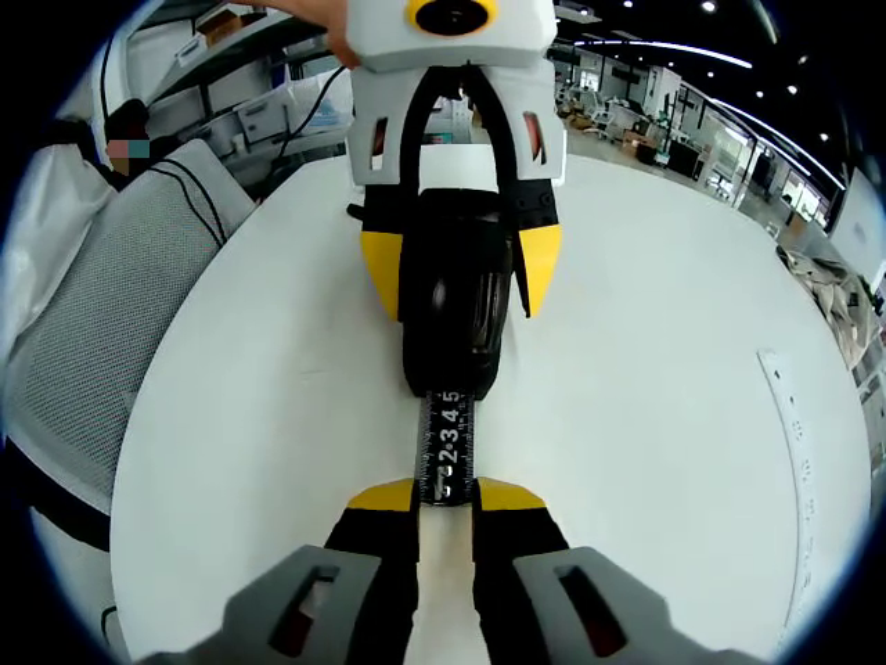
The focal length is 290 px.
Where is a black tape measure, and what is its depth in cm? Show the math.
Position in the image: (447, 416)
Edge pixels: (422, 447), (473, 448)
Span in pixels = sqrt((473 - 422)**2 + (448 - 447)**2) = 51 px
Actual span ~ 2.2 cm
Depth = focal length * actual span / span in pixels = 290 * 2.2 / 51 = 12.5 cm
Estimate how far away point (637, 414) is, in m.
0.141
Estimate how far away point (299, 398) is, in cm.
15.2
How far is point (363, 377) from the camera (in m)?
0.161
